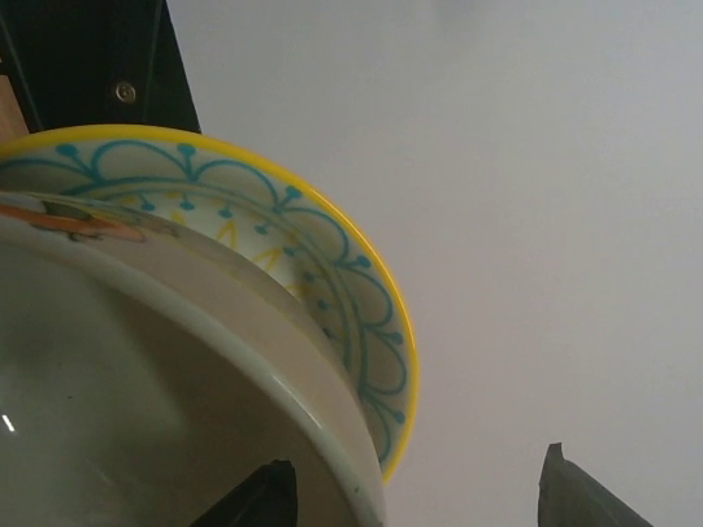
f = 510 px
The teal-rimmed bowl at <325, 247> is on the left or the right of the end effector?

left

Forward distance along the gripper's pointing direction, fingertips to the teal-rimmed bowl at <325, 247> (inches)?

2.1 inches

